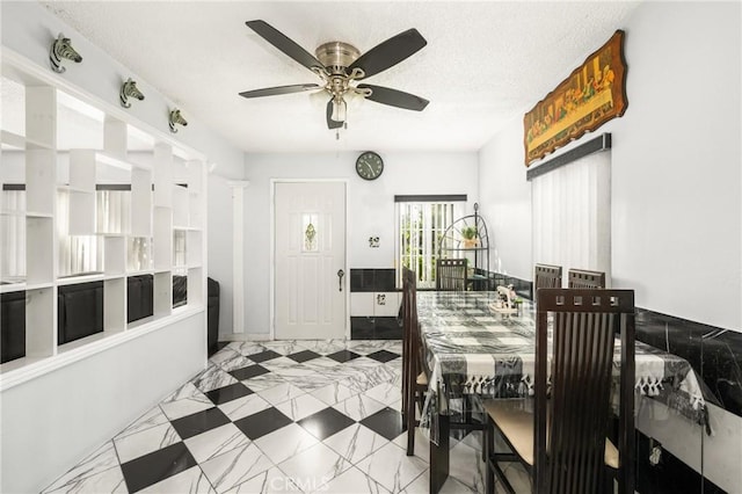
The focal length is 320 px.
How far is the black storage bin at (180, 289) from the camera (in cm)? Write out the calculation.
Opposite edges: (179, 275), (179, 306)
Physical span ≈ 37.0 cm
Apparent span = 306 - 275 = 31 px
Distance from the camera = focal length * physical span / apparent span = 320 * 37.0 / 31 = 381.9 cm
